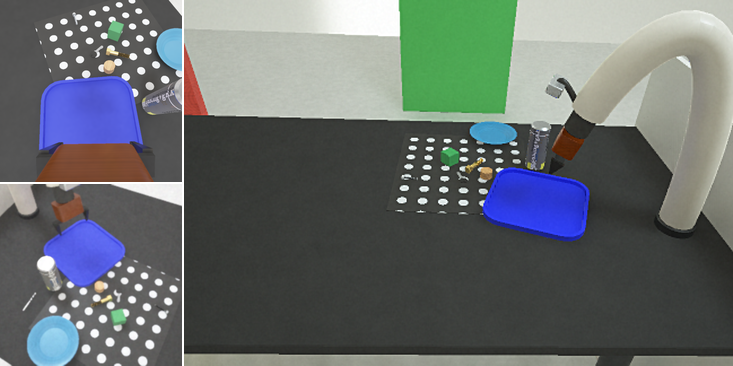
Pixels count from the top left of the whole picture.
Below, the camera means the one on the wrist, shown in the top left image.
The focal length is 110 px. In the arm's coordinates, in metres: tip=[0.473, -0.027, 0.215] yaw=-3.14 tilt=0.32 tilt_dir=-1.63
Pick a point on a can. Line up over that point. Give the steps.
Can: at (177, 97)
Where the gripper would land: (96, 133)
Gap right in the picture ≈ 0.123 m
Gap up in the picture ≈ 0.065 m
Picture right, in the arm's axes = (cos(yaw), sin(yaw)) = (cos(-3.14), sin(-3.14)) = (-1.000, -0.002)
Picture up, in the arm's axes = (-sin(yaw), cos(yaw)) = (0.002, -1.000)
Move = gap right · picture right + gap up · picture up = 0.123 · (-1.000, -0.002) + 0.065 · (0.002, -1.000) = (-0.123, -0.065) m
Goal = tip + move = (0.473, -0.027) + (-0.123, -0.065) = (0.350, -0.092) m
Distance to move = √((-0.123)² + (-0.065)²) = 0.139 m
Lined up to begin with (within 0.02 m)? 0.139 ≥ 0.02, so no
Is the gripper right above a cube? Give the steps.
Cube: at (114, 30)
Where the gripper would land: (96, 133)
Gap right in the picture ≈ 0.054 m
Gap up in the picture ≈ 0.281 m
Picture right, in the arm's axes = (cos(yaw), sin(yaw)) = (cos(-3.14), sin(-3.14)) = (-1.000, -0.002)
Picture up, in the arm's axes = (-sin(yaw), cos(yaw)) = (0.002, -1.000)
Move = gap right · picture right + gap up · picture up = 0.054 · (-1.000, -0.002) + 0.281 · (0.002, -1.000) = (-0.053, -0.281) m
Goal = tip + move = (0.473, -0.027) + (-0.053, -0.281) = (0.420, -0.308) m
Distance to move = √((-0.053)² + (-0.281)²) = 0.286 m
Lined up (within 0.02 m)? 0.286 ≥ 0.02, so no
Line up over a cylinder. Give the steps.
Cylinder: at (109, 67)
Where the gripper would land: (96, 133)
Gap right in the picture ≈ 0.035 m
Gap up in the picture ≈ 0.174 m
Picture right, in the arm's axes = (cos(yaw), sin(yaw)) = (cos(-3.14), sin(-3.14)) = (-1.000, -0.002)
Picture up, in the arm's axes = (-sin(yaw), cos(yaw)) = (0.002, -1.000)
Move = gap right · picture right + gap up · picture up = 0.035 · (-1.000, -0.002) + 0.174 · (0.002, -1.000) = (-0.035, -0.174) m
Goal = tip + move = (0.473, -0.027) + (-0.035, -0.174) = (0.438, -0.201) m
Distance to move = √((-0.035)² + (-0.174)²) = 0.177 m
Lined up to begin with (within 0.02 m)? 0.177 ≥ 0.02, so no
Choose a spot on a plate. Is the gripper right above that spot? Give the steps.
Plate: at (181, 49)
Where the gripper would land: (96, 133)
Gap right in the picture ≈ 0.266 m
Gap up in the picture ≈ 0.243 m
Picture right, in the arm's axes = (cos(yaw), sin(yaw)) = (cos(-3.14), sin(-3.14)) = (-1.000, -0.002)
Picture up, in the arm's axes = (-sin(yaw), cos(yaw)) = (0.002, -1.000)
Move = gap right · picture right + gap up · picture up = 0.266 · (-1.000, -0.002) + 0.243 · (0.002, -1.000) = (-0.266, -0.244) m
Goal = tip + move = (0.473, -0.027) + (-0.266, -0.244) = (0.207, -0.271) m
Distance to move = √((-0.266)² + (-0.244)²) = 0.361 m
Lined up (within 0.02 m)? 0.361 ≥ 0.02, so no
